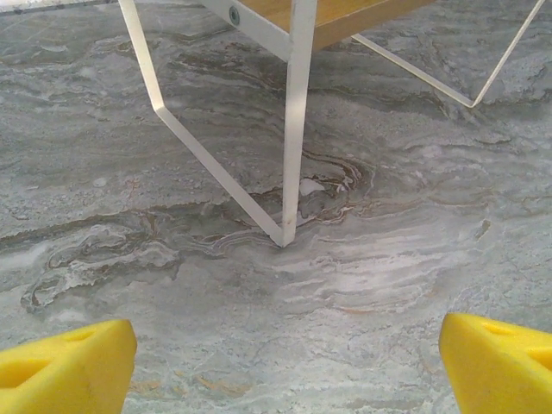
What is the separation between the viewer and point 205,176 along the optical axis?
0.977ft

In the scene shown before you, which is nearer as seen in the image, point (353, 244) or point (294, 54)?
point (294, 54)

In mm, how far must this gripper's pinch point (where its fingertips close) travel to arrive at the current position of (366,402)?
144

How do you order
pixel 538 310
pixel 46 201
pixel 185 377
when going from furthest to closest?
pixel 46 201 > pixel 538 310 > pixel 185 377

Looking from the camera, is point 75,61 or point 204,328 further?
point 75,61

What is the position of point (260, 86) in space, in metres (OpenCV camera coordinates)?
(-0.023, -0.136, 0.380)

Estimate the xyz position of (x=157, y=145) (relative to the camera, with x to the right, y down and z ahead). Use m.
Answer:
(-0.115, -0.058, 0.317)

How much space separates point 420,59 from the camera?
0.43 m

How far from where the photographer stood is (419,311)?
0.24m

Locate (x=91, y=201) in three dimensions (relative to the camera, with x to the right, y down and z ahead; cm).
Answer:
(-15.5, -0.5, 27.6)

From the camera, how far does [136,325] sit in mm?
220

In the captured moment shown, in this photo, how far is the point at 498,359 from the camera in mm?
68

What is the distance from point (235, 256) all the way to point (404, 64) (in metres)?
0.33

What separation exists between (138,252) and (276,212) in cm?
11.0

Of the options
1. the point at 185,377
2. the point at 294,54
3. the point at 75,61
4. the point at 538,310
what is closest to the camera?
the point at 294,54

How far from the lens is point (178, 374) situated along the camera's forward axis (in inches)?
8.04

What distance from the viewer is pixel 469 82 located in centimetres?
40.7

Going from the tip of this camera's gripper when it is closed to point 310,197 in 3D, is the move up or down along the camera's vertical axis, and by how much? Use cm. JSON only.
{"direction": "up", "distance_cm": 4.4}

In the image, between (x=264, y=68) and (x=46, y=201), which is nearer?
(x=46, y=201)

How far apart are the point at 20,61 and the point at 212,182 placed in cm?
29.5

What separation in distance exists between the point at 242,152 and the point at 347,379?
0.679 ft

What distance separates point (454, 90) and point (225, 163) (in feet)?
0.95

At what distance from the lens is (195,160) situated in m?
0.31

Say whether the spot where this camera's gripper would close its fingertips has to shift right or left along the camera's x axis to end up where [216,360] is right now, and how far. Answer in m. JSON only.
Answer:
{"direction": "left", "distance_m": 0.041}

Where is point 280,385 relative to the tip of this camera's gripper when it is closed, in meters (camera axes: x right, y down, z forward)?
(-0.001, 0.073, 0.111)

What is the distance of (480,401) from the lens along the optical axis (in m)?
0.07

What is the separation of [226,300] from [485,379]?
18.2 cm
